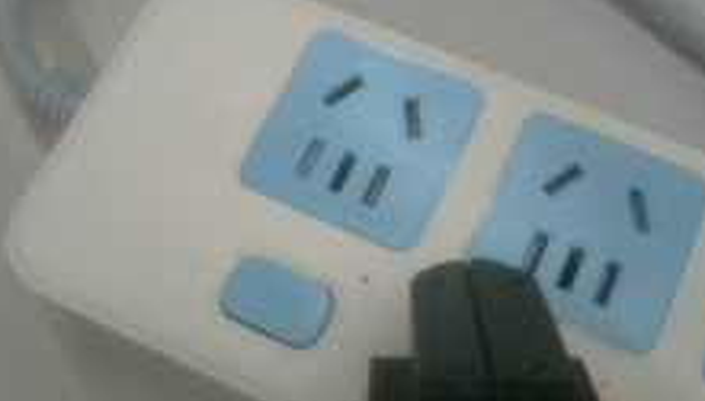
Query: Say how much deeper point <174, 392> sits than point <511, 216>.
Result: 0.9 inches
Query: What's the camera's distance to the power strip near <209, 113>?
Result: 5.1 inches
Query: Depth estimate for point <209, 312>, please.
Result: 4.6 inches
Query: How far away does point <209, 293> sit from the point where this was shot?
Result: 4.6 inches
